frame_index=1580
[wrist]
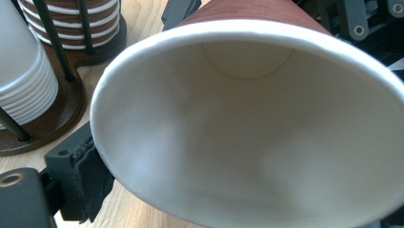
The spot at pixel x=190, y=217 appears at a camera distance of 83 millimetres.
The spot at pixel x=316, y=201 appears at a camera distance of 74 millimetres.
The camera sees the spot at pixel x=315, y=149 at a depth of 80 millimetres.
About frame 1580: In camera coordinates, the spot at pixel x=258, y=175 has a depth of 91 millimetres.
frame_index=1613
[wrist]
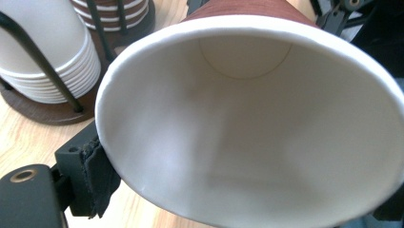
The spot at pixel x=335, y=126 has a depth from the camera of 74 millimetres.
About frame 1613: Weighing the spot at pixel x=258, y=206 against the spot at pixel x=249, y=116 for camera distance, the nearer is the spot at pixel x=258, y=206.
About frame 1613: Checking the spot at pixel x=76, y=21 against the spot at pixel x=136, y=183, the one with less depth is the spot at pixel x=136, y=183.
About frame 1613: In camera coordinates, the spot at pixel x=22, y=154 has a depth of 178 millimetres.
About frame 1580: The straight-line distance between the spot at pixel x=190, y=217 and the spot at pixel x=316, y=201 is 48 millimetres.
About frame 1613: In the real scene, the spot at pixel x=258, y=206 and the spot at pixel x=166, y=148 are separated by 46 millimetres, point to point.
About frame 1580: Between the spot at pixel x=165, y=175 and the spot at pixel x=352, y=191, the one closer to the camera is the spot at pixel x=352, y=191.
